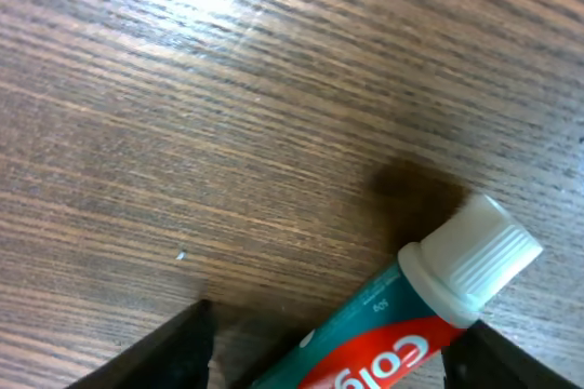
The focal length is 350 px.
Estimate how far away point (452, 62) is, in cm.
7.1
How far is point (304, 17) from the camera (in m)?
0.068
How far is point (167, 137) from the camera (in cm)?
7.7
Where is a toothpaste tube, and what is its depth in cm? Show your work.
Pixel: (411, 311)
Endpoints: (367, 284), (431, 354)
Span in the image = sqrt((431 - 367)^2 + (354 - 284)^2) = 95 px
Physical span ≈ 1.9 cm
Distance from the camera = focal length * physical span / span in the image = 350 * 1.9 / 95 = 7.0 cm
